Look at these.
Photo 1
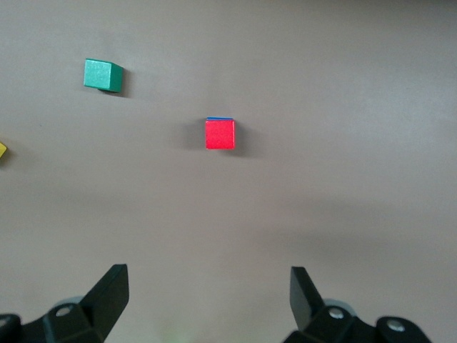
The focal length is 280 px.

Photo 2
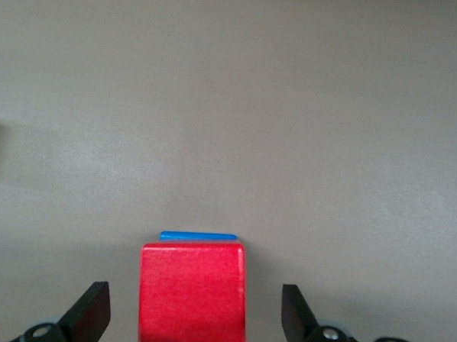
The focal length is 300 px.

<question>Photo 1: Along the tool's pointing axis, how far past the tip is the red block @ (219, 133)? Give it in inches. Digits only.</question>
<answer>12.6</answer>
